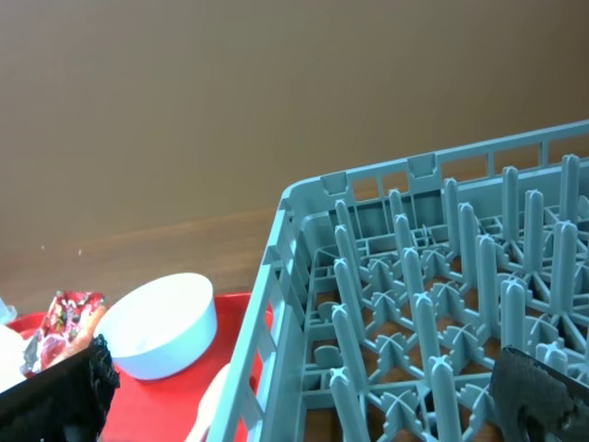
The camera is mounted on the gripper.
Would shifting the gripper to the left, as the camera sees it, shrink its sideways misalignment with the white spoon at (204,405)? yes
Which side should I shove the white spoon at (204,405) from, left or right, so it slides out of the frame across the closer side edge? right
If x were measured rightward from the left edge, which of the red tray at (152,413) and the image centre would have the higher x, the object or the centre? the centre
